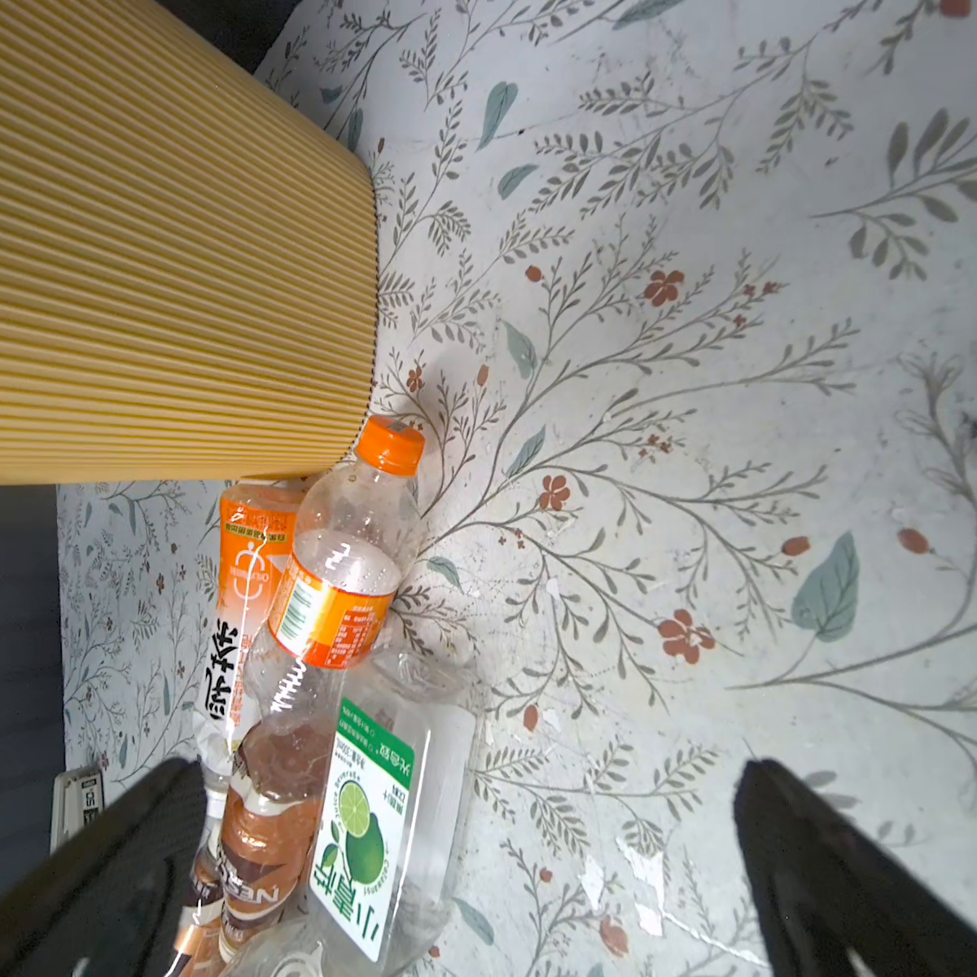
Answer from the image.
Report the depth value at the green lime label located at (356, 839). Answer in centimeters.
25.5 centimeters
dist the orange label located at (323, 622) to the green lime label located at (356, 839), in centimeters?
9.5 centimeters
